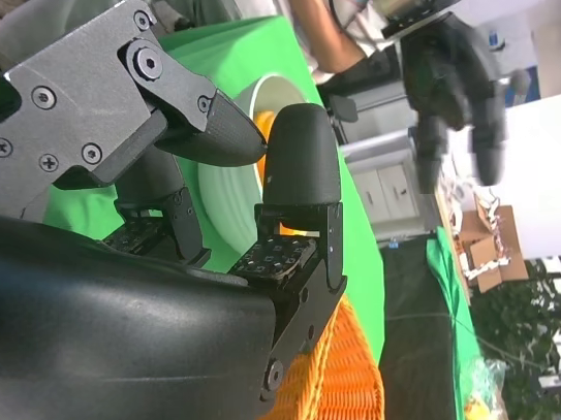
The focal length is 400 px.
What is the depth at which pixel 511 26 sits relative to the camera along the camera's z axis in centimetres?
347.1

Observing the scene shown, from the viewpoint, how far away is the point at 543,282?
4028 mm

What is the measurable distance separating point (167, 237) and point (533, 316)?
455.9 cm

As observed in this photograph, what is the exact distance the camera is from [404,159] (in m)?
2.104

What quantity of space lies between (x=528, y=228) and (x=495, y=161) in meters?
2.369

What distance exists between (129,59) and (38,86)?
2.5 centimetres

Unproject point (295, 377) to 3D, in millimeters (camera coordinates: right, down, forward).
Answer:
(13, 141, 337)

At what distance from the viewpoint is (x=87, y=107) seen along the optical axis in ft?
0.313

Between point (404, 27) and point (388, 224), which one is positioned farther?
point (388, 224)

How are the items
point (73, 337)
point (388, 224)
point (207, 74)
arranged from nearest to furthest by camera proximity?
point (73, 337)
point (207, 74)
point (388, 224)

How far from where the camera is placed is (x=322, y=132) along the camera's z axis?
6.58 inches

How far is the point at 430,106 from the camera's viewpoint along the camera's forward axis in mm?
392

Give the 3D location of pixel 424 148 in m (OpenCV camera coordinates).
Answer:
(0.145, -0.063, 0.405)

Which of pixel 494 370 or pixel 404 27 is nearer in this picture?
pixel 404 27

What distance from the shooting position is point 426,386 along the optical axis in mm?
956

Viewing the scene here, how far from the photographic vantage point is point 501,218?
88.12 inches

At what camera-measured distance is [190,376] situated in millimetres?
84

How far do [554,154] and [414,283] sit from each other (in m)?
1.459

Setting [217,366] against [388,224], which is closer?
[217,366]

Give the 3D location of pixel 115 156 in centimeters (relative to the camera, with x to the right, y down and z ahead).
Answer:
(-4.3, -1.4, 10.3)

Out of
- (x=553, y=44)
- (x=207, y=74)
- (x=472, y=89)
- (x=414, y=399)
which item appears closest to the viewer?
(x=472, y=89)

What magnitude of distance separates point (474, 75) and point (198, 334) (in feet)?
1.255

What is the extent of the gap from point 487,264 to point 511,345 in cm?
222.1
